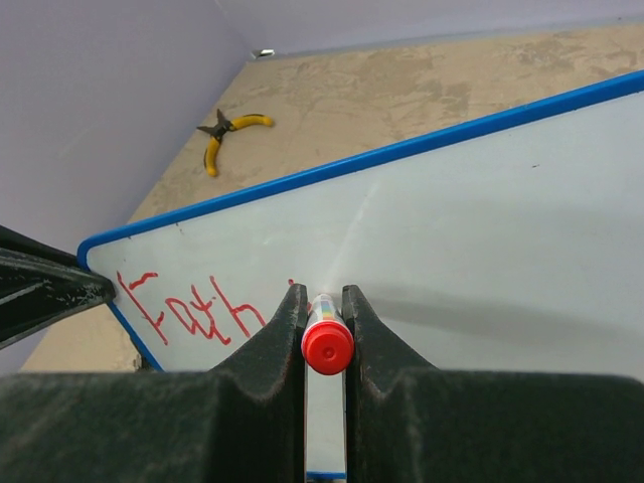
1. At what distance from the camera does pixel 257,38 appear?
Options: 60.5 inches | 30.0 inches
30.0 inches
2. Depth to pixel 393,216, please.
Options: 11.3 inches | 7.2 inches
7.2 inches
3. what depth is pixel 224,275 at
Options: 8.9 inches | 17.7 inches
8.9 inches
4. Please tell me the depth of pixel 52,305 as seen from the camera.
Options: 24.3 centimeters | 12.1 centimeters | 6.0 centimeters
24.3 centimeters
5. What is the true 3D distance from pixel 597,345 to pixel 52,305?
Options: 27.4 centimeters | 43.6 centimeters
27.4 centimeters
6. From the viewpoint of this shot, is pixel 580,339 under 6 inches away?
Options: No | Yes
No
